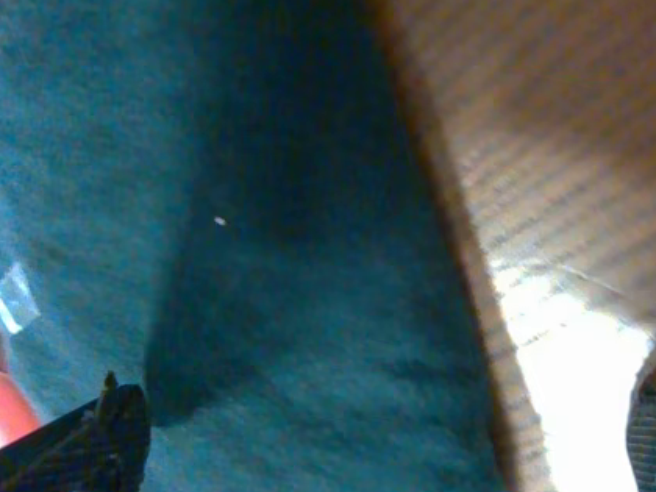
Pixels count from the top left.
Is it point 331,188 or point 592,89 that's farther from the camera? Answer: point 331,188
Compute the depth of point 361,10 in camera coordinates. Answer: 8.7 centimeters
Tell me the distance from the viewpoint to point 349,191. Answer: 10.0 centimeters
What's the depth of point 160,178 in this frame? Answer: 11.9 centimeters
